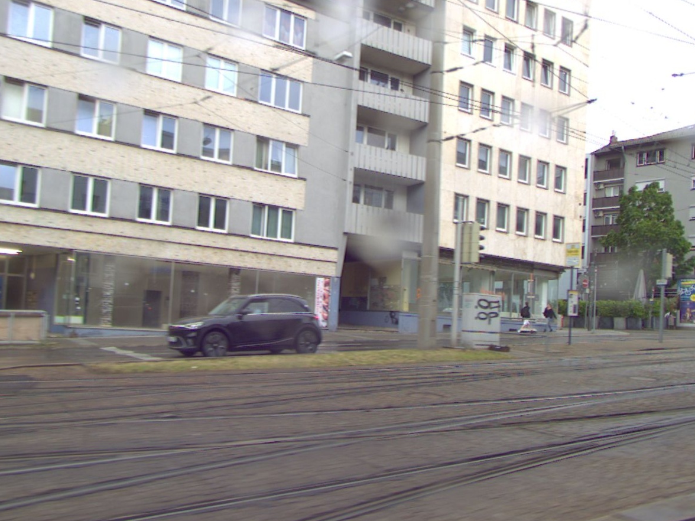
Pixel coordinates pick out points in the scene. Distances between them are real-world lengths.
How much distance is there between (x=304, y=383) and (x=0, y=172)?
19.1m

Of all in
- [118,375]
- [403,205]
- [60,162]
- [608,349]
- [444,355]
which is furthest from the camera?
[403,205]

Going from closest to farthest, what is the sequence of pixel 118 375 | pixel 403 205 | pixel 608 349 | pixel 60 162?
pixel 118 375, pixel 608 349, pixel 60 162, pixel 403 205

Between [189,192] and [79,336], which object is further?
[189,192]

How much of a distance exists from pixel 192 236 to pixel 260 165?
4327mm

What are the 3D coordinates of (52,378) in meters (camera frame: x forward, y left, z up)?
(8.64, 4.65, -1.78)

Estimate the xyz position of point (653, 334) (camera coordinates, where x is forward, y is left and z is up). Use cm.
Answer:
(2220, -1089, -258)

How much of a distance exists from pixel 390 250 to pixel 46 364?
21007 millimetres

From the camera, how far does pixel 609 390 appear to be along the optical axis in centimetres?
893

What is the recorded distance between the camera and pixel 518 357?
13.7 meters

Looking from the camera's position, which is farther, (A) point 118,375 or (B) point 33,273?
(B) point 33,273

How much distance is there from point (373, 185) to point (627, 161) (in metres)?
42.8

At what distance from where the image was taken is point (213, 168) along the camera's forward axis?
915 inches

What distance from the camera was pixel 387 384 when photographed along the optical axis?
8.97m

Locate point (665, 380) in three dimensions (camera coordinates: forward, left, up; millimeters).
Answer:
(10610, -5415, -1996)

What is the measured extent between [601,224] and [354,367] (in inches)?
2245

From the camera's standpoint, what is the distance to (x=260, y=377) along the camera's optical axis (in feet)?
30.5

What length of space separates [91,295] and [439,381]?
20.8 m

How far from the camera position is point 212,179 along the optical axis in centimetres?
2321

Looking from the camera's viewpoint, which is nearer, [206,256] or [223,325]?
[223,325]

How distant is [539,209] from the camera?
113ft

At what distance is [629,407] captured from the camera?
769cm

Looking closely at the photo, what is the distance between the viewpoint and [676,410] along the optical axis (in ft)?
25.6
